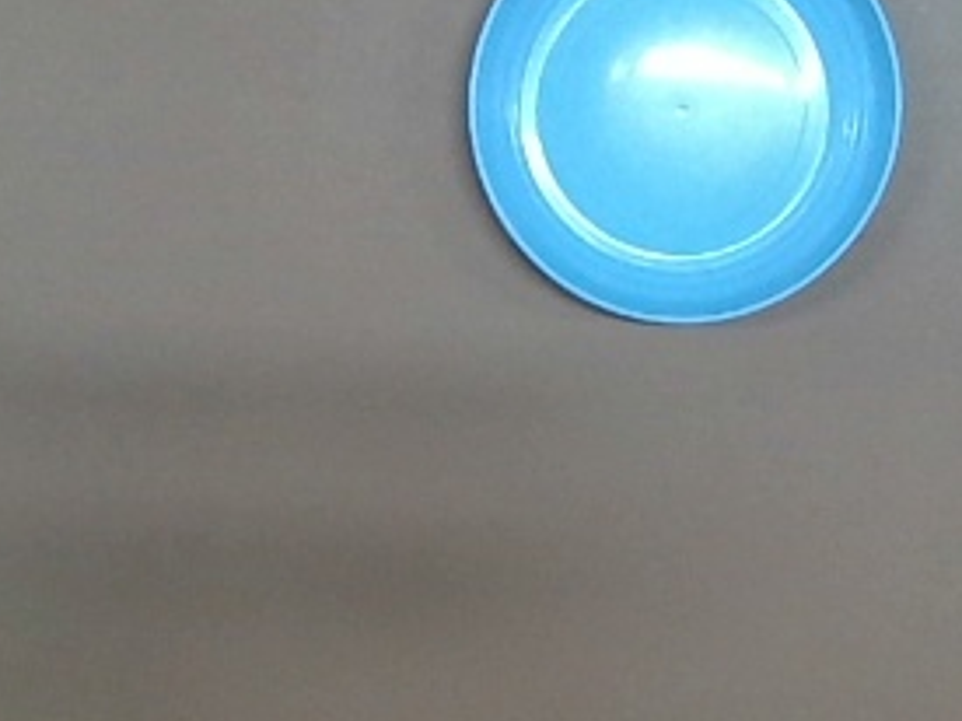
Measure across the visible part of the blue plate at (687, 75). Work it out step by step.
Physical size: about 19.8 cm
Opposite edges: (470, 103), (900, 103)
Size in pixels = 900 - 470 = 430 px
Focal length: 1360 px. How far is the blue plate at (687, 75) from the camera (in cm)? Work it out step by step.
Distance = focal length * physical size / size in pixels = 1360 * 19.8 / 430 = 62.6 cm
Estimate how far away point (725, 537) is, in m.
0.669
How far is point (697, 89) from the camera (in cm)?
63.7
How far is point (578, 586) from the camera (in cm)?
67.4
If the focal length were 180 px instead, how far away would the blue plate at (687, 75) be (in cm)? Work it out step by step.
Distance = focal length * physical size / size in pixels = 180 * 19.8 / 430 = 8.3 cm
